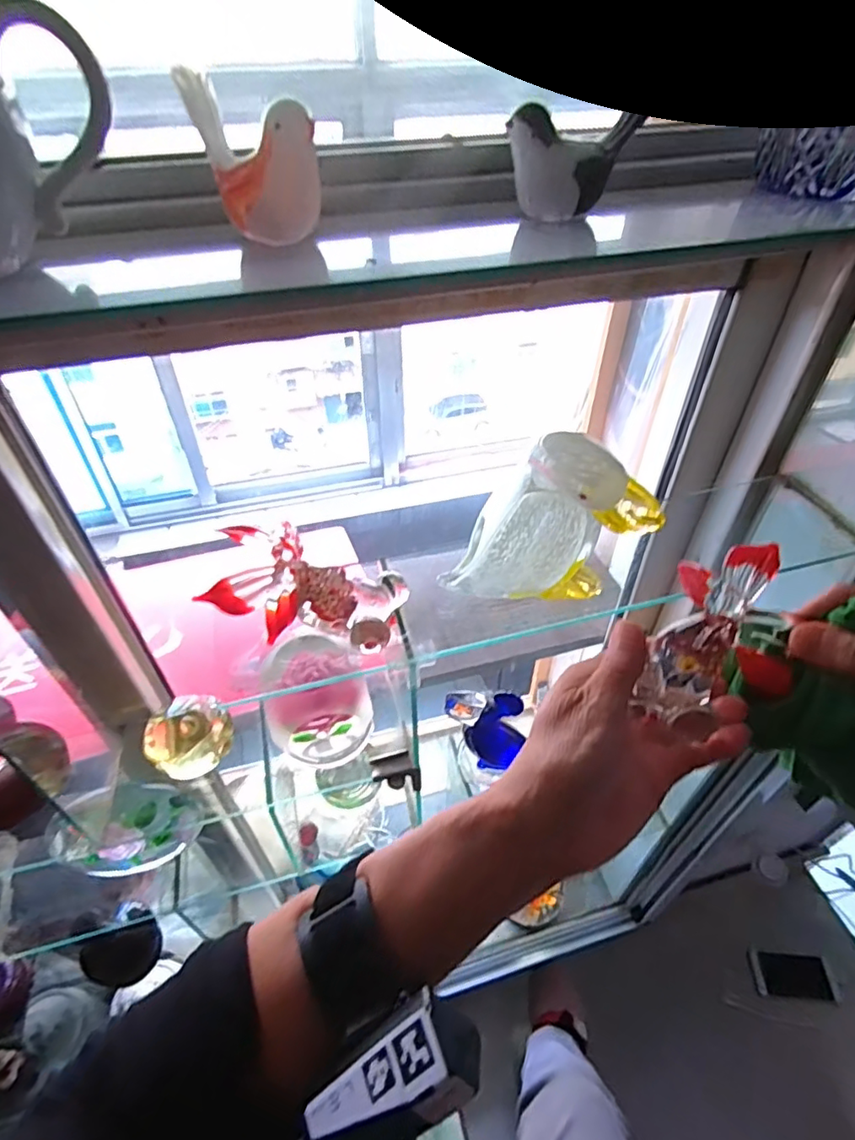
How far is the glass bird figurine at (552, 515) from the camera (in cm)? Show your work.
Edges: (606, 447), (468, 595)
Physical size: about 12.0 cm
Size in the image = sqrt((606 - 468)^2 + (595 - 447)^2) = 202 px
Focal length: about 570 px
Depth = focal length * physical size / size in the image = 570 * 12.0 / 202 = 33.9 cm
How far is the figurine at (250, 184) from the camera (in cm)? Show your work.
Edges: (200, 73), (269, 247)
Physical size: about 7.2 cm
Size in the image = sqrt((269 - 200)^2 + (247 - 73)^2) = 187 px
Depth = focal length * physical size / size in the image = 570 * 7.2 / 187 = 21.9 cm
